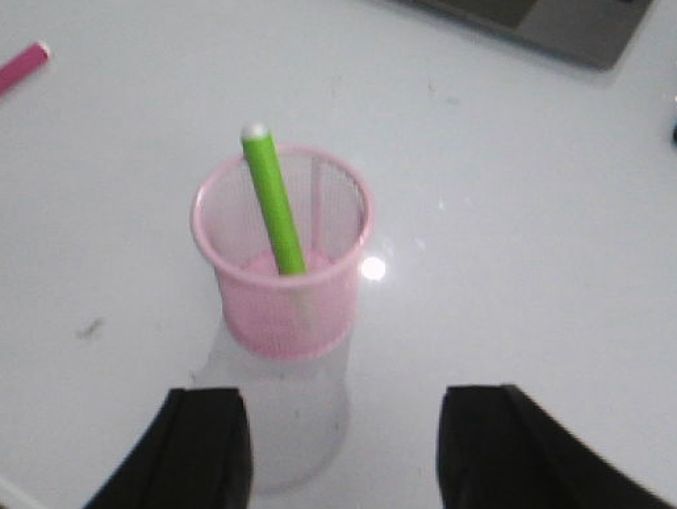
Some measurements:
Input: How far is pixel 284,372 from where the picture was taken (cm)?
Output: 37.6
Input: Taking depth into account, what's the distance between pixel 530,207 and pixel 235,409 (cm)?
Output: 38.0
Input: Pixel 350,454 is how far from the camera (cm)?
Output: 35.1
